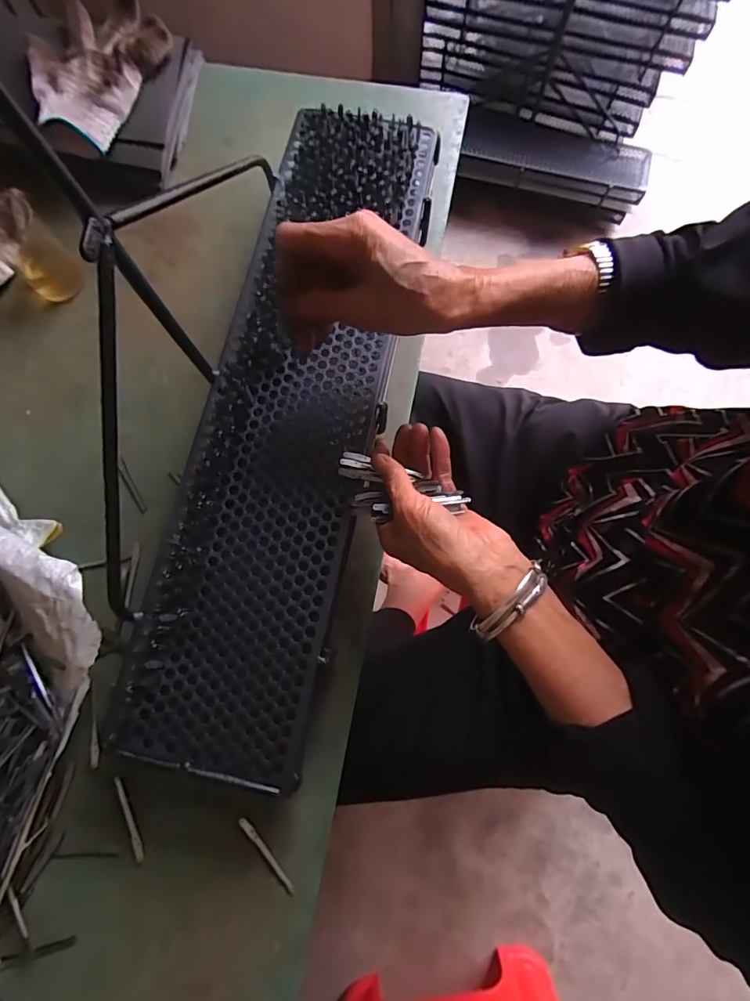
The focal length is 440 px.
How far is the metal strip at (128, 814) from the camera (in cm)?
36.7
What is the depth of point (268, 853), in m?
0.361
